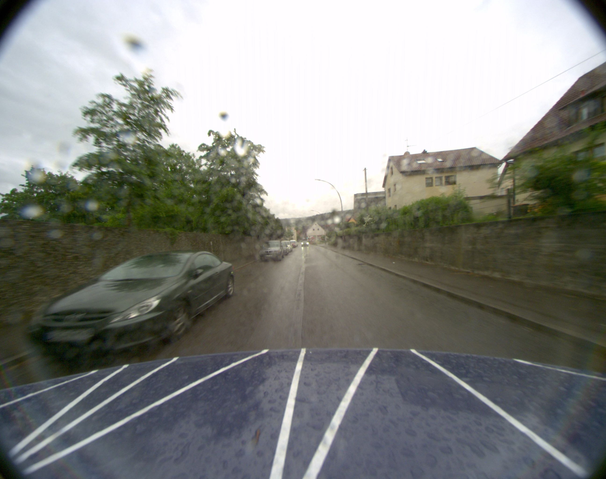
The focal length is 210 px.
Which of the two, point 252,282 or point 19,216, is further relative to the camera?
point 19,216

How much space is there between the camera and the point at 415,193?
2545 cm

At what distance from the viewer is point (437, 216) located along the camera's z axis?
10079 millimetres

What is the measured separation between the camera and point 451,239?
8422 millimetres

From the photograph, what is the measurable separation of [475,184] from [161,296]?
31392 millimetres

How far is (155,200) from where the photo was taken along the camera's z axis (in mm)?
8397

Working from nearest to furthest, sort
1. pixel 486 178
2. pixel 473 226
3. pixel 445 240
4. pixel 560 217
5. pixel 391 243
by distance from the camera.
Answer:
1. pixel 560 217
2. pixel 473 226
3. pixel 445 240
4. pixel 391 243
5. pixel 486 178

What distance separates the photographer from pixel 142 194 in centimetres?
733

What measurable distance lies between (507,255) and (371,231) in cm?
1360

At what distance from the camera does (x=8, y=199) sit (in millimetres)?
26638

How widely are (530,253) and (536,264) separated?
295mm

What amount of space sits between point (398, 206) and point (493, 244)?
2307 centimetres

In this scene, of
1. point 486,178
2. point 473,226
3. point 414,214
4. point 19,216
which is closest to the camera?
point 473,226

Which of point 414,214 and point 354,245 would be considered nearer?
point 414,214

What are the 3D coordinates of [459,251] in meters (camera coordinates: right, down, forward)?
(5.80, 0.34, 7.98)

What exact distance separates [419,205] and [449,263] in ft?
13.3

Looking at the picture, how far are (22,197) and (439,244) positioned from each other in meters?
47.0

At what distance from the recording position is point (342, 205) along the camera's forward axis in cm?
2993

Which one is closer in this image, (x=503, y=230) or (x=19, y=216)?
(x=503, y=230)

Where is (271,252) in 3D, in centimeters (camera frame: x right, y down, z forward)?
(-252, 79, 1644)

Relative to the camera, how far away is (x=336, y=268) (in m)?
12.4

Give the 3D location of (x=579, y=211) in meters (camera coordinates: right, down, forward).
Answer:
(6.39, -0.71, 4.94)

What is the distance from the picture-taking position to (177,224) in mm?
11370
